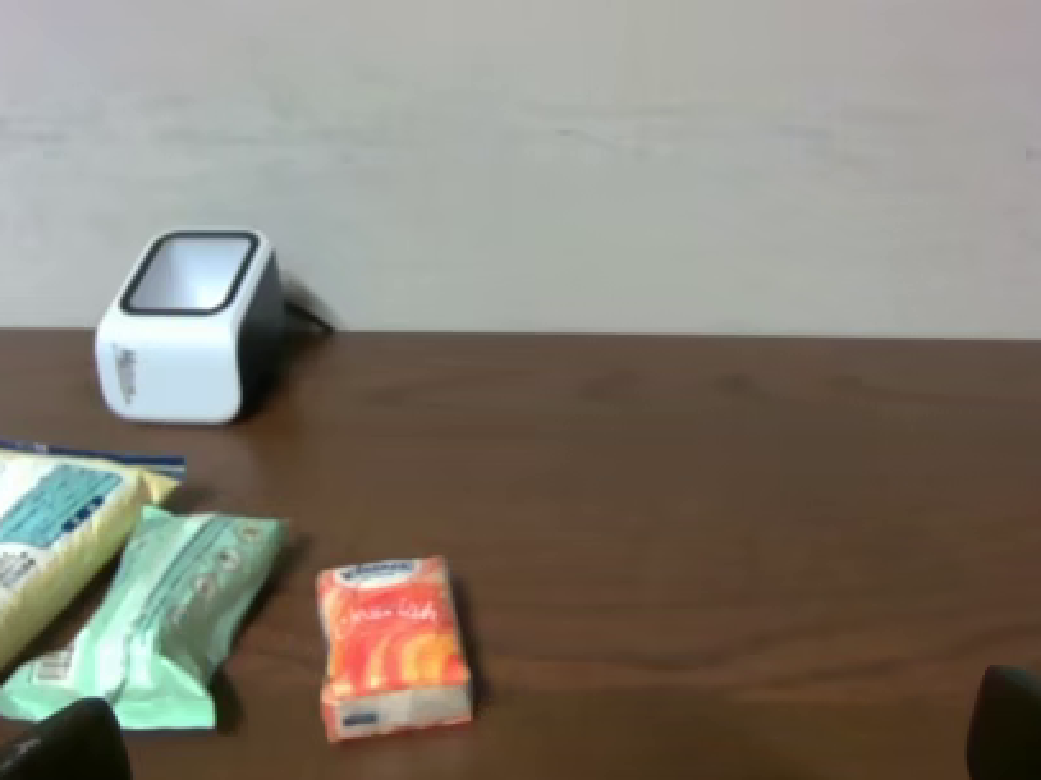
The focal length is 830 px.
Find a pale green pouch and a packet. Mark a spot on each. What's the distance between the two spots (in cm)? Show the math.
Pale green pouch: at (152, 648), depth ≈ 29.2 cm
Packet: at (395, 668), depth ≈ 29.0 cm
Gap in the image plane ≈ 8.7 cm
Depth gap = 29.2 − 29.0 = 0.2 cm
Distance = √(gap in the image plane² + depth gap²) = √(8.7² + 0.2²) = 8.7 cm
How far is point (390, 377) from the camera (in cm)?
55.6
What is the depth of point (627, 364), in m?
0.565
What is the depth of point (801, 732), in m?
0.299
